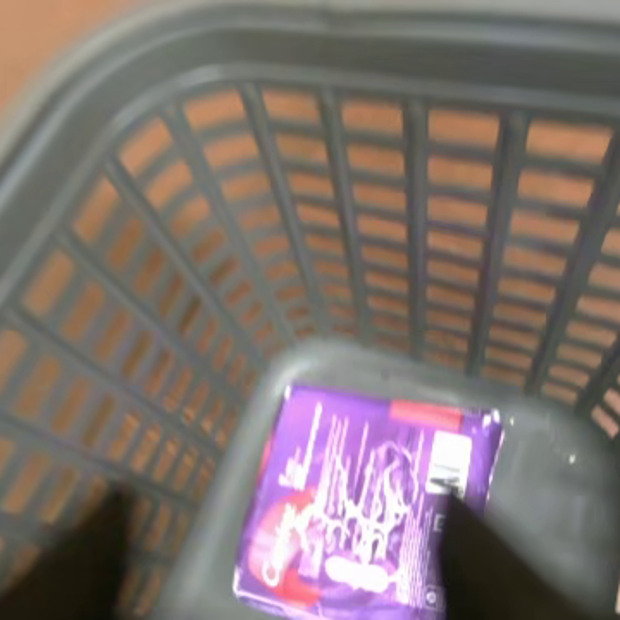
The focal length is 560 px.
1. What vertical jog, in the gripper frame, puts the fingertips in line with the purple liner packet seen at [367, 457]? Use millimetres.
131 mm down
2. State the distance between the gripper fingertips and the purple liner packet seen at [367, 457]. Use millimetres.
approx 218 mm
